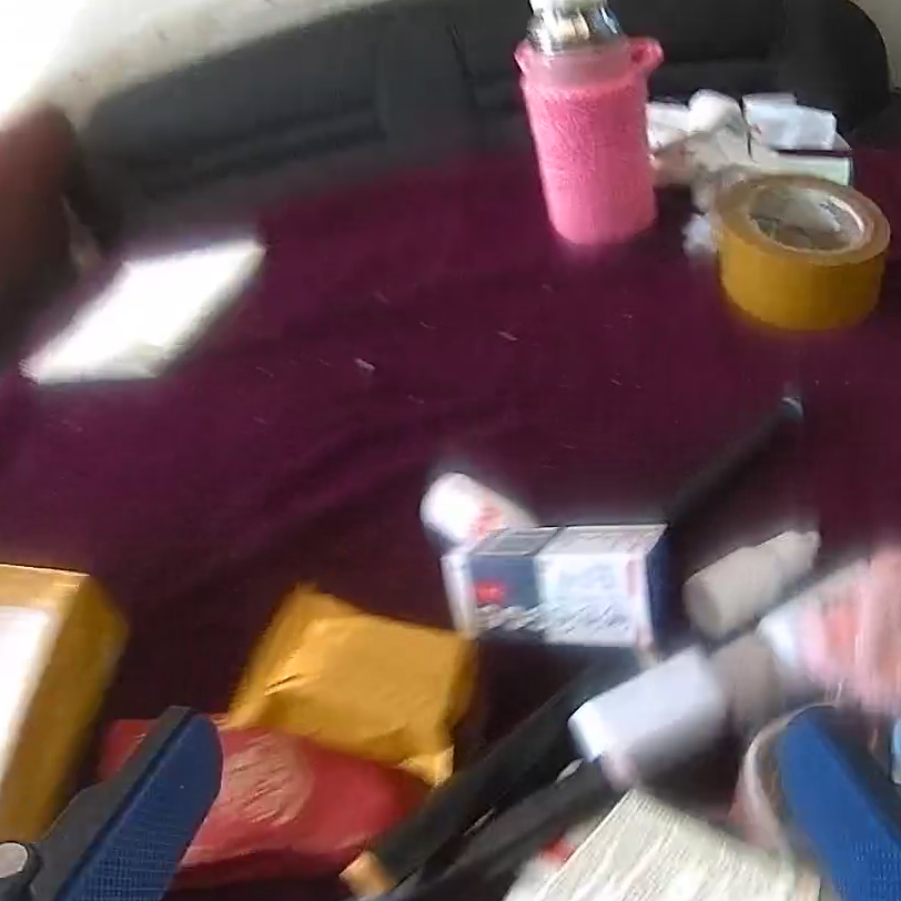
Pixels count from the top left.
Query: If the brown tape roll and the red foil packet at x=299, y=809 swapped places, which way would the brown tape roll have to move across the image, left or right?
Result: left
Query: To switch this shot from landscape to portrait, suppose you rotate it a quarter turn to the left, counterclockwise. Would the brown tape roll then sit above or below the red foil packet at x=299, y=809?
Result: above
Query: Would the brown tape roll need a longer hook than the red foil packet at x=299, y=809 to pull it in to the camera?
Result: yes
